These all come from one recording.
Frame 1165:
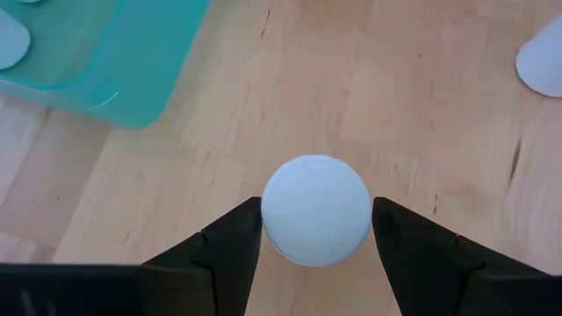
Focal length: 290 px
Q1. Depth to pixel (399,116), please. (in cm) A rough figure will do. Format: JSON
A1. {"value_cm": 18}

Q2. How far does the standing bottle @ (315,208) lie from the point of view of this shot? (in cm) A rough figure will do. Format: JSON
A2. {"value_cm": 10}

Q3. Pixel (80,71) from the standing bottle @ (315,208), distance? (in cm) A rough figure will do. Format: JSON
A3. {"value_cm": 20}

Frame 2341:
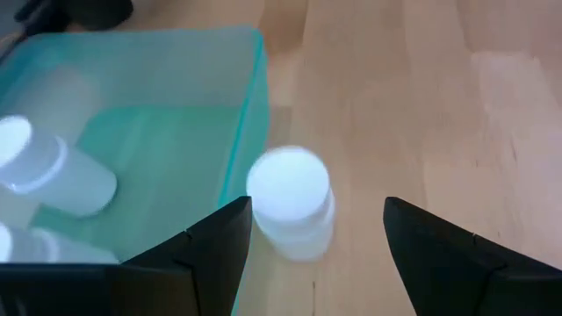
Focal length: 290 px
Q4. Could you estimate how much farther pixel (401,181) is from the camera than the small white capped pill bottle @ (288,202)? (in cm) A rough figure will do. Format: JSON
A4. {"value_cm": 7}

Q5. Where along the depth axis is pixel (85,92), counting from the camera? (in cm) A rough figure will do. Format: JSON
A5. {"value_cm": 24}

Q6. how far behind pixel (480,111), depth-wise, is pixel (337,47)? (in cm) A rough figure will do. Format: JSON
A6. {"value_cm": 5}

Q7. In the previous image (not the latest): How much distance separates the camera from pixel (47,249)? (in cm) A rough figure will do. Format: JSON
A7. {"value_cm": 16}

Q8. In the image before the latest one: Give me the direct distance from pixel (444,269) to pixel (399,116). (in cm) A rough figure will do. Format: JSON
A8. {"value_cm": 13}

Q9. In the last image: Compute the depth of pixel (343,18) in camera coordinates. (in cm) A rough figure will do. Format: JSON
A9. {"value_cm": 28}

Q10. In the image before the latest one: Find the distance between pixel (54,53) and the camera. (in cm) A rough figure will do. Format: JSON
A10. {"value_cm": 20}

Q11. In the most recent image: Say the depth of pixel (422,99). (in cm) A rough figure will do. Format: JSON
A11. {"value_cm": 22}

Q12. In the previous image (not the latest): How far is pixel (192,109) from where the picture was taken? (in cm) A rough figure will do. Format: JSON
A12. {"value_cm": 18}

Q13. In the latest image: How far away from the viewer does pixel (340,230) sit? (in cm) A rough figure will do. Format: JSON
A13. {"value_cm": 18}

